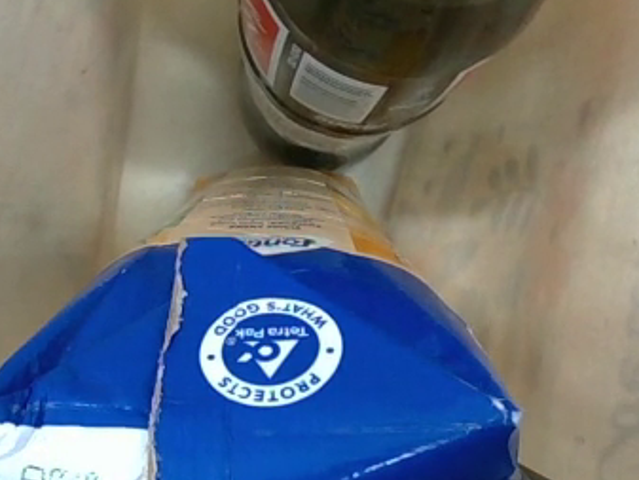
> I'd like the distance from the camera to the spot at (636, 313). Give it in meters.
0.140 m
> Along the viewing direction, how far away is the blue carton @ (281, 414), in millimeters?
75 mm
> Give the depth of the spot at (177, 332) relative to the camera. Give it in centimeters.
8.4 cm
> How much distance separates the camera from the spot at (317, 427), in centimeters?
7.4 cm
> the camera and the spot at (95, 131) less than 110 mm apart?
no
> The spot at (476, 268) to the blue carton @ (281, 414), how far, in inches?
6.3 in
